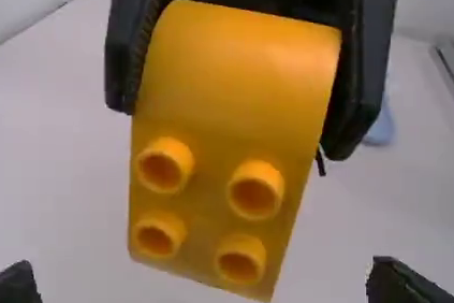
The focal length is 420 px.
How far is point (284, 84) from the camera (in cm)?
6.6
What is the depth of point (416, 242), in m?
0.40
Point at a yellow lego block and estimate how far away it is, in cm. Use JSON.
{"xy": [237, 82], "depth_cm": 6.6}
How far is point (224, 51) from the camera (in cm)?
6.8
